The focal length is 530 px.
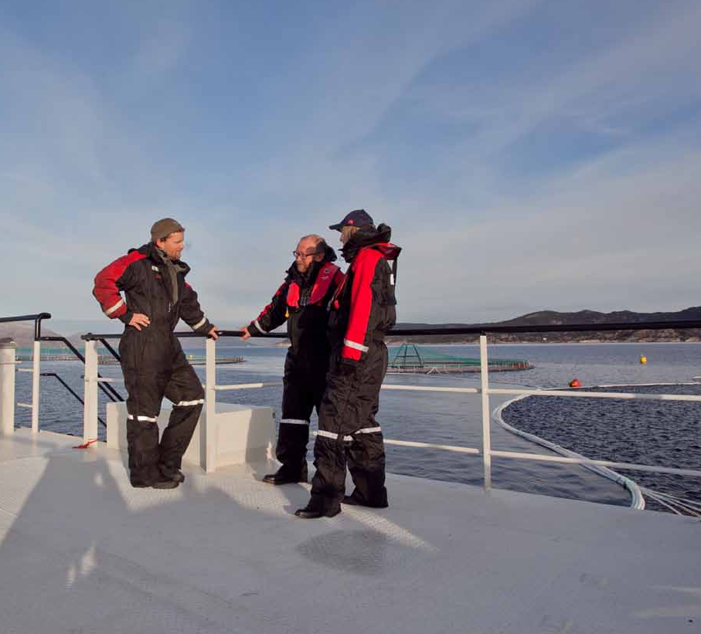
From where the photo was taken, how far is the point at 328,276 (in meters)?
3.21

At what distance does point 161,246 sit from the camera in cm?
340

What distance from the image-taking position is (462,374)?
51.3 m

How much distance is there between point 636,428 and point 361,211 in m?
19.5

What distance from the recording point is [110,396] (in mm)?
5082

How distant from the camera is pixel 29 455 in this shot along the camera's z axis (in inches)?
167

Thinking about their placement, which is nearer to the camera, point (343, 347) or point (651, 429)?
point (343, 347)

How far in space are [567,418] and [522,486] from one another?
40.7 feet

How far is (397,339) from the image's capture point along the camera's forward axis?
12.4 feet

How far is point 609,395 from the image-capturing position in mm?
2782

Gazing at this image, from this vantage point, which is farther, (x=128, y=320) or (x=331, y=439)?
(x=128, y=320)

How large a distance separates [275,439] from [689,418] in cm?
2311

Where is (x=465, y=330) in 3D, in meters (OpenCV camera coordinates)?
(0.67, 0.08, 3.08)

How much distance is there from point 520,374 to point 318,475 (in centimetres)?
5334

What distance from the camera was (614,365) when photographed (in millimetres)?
69613

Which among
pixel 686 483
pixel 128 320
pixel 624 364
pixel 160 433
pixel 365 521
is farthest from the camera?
pixel 624 364

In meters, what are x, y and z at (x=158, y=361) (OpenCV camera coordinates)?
(-1.19, 0.28, 3.36)

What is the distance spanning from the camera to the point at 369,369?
277 centimetres

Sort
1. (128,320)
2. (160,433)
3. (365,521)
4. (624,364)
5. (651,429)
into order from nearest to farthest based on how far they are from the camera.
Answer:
(365,521)
(128,320)
(160,433)
(651,429)
(624,364)

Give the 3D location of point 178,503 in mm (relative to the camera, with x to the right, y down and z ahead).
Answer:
(-934, 1013, 2949)

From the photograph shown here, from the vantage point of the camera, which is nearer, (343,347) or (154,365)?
(343,347)

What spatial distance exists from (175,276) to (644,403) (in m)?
29.9

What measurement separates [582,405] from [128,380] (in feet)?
88.0
